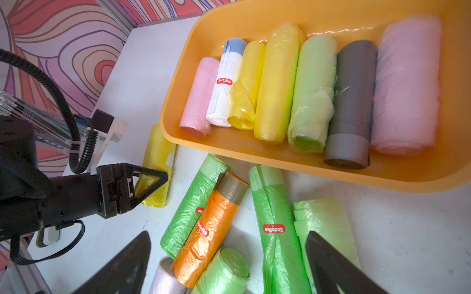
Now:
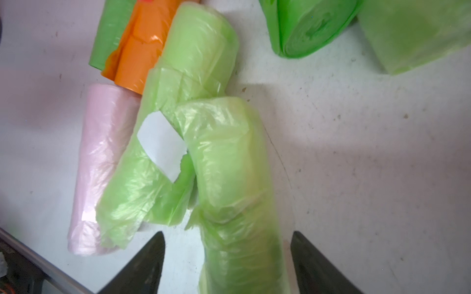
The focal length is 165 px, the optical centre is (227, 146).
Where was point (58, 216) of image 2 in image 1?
out of view
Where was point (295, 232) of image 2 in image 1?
on the gripper
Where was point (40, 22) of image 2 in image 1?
[128, 156]
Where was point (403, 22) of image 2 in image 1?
out of view
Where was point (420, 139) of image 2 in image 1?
out of view
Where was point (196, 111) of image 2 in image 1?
out of view
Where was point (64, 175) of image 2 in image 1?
hidden
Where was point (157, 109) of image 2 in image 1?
out of view
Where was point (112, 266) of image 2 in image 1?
out of view
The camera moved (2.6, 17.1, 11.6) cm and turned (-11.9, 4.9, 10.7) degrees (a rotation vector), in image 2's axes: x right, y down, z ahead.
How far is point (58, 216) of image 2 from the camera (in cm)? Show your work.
Match in image 1: out of view, so can't triangulate
Estimated depth ≈ 22.1 cm
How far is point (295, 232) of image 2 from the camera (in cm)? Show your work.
Match in image 1: it moves with the camera, so can't triangulate
Estimated depth ≈ 9.5 cm
